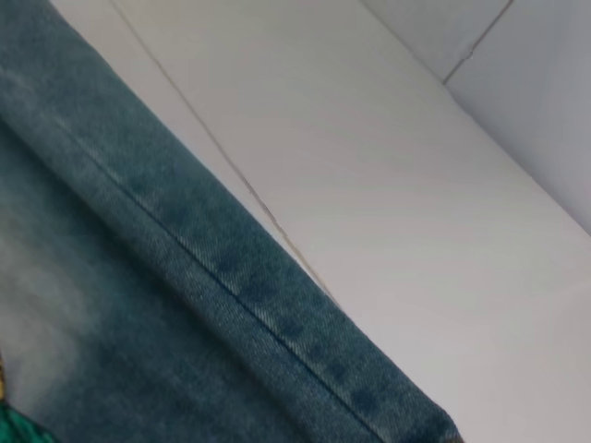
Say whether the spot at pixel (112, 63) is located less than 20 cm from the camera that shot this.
no
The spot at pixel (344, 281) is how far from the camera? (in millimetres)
398
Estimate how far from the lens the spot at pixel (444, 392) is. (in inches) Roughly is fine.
14
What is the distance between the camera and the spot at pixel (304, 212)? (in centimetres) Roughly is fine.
44
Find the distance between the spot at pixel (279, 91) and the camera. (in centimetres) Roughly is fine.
58
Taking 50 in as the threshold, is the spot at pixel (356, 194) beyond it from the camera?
no
